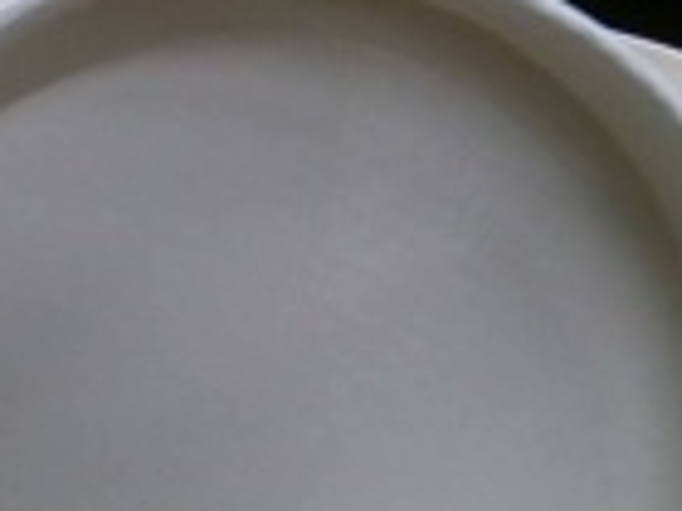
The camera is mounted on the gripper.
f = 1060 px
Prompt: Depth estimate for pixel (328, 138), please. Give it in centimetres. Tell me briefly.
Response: About 7.9 cm from the camera.

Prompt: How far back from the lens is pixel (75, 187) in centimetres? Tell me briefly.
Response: That's 7.4 cm.

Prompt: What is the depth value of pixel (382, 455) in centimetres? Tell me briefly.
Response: Approximately 8.3 cm.

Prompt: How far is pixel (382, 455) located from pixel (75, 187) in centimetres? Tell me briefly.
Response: It's about 3.1 cm.

